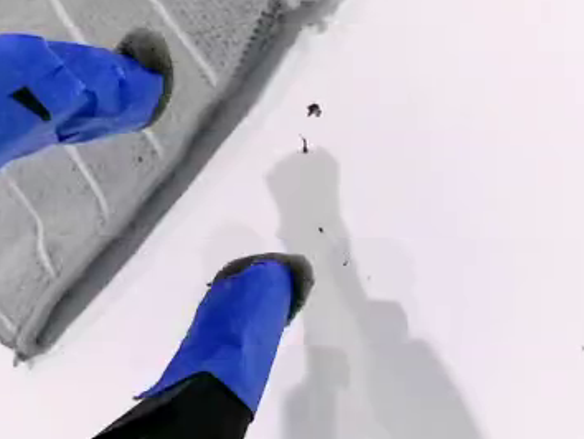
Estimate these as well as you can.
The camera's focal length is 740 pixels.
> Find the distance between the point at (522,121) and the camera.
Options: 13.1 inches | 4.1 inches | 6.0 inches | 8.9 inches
6.0 inches
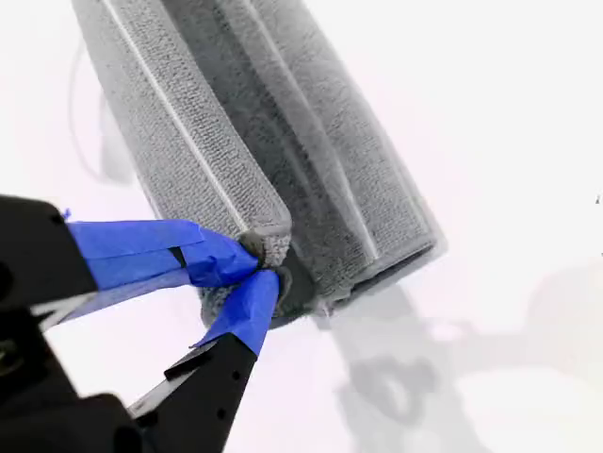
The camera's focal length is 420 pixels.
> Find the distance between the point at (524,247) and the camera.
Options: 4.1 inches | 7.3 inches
7.3 inches
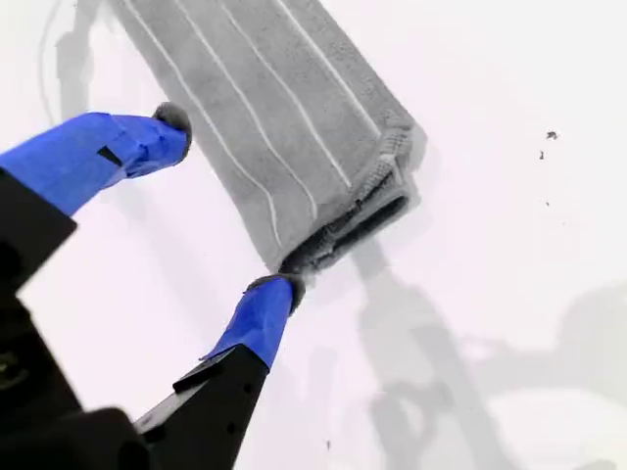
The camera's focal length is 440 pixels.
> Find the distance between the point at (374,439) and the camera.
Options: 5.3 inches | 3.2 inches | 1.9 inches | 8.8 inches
8.8 inches
